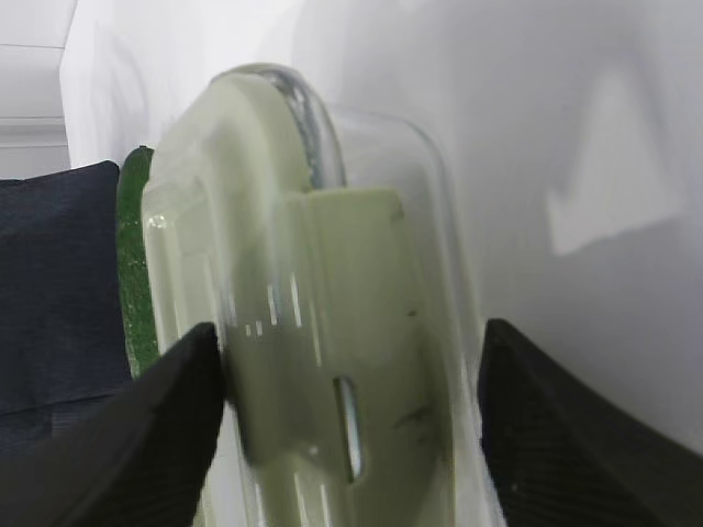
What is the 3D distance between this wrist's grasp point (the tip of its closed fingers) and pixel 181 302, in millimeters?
52

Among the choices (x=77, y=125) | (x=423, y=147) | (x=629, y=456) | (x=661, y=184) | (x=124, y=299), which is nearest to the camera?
(x=629, y=456)

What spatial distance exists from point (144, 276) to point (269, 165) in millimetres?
260

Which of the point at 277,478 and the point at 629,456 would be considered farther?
the point at 277,478

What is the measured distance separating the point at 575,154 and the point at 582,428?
5.2cm

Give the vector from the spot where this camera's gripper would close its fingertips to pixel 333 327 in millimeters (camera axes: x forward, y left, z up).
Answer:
(-30, 2, 11)

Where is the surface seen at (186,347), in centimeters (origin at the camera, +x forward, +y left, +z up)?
(10.1, 3.1, -2.0)

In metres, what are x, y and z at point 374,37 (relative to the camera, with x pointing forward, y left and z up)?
(0.156, -0.006, 0.059)

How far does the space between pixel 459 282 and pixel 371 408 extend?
0.171 feet

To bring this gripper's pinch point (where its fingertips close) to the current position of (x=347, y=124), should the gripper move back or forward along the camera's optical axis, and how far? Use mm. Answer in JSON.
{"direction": "forward", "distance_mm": 50}

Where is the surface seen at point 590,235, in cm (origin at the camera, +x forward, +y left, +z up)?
(10.3, -4.5, 0.1)

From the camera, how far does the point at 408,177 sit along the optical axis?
0.478 feet

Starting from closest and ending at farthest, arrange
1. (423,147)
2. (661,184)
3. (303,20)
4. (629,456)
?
1. (629,456)
2. (661,184)
3. (423,147)
4. (303,20)

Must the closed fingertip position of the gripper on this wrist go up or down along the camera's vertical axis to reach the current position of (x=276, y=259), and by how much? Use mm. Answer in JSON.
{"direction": "up", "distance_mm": 23}

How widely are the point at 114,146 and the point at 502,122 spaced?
482mm

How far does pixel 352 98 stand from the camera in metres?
0.168

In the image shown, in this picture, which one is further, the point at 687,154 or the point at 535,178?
the point at 535,178

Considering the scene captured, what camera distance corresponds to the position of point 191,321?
0.457 ft

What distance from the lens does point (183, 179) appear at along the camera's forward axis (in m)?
0.125

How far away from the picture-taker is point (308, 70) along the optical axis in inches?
7.47

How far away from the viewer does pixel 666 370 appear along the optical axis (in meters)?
0.093

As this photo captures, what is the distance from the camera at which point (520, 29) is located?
0.367 feet

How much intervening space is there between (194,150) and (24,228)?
365mm

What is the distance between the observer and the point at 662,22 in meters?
0.088

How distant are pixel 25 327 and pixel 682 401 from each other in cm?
39.9

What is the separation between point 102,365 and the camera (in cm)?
38.8

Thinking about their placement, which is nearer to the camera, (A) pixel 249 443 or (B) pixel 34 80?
(A) pixel 249 443
